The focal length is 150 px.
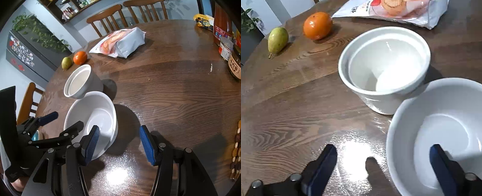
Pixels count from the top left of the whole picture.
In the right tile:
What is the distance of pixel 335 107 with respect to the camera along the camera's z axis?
0.648 feet

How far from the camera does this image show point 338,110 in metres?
0.194

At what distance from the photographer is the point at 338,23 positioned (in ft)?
0.986

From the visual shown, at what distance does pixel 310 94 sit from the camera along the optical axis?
0.735 feet

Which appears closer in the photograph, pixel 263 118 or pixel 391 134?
pixel 391 134

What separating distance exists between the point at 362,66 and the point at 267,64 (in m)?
0.309

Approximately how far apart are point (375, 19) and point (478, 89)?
234mm

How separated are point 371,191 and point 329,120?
0.101 meters

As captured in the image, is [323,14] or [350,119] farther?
[323,14]

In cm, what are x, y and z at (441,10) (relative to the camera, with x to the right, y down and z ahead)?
(12.3, -14.8, 19.2)

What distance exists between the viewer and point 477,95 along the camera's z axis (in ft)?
0.345

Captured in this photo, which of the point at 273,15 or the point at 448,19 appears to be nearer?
the point at 448,19

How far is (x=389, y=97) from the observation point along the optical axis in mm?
119

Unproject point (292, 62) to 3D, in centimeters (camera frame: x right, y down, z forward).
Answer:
(-14.5, -7.4, 28.5)

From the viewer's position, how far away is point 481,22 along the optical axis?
0.193 metres

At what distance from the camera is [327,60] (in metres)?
0.248

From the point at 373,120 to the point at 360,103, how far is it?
30 millimetres
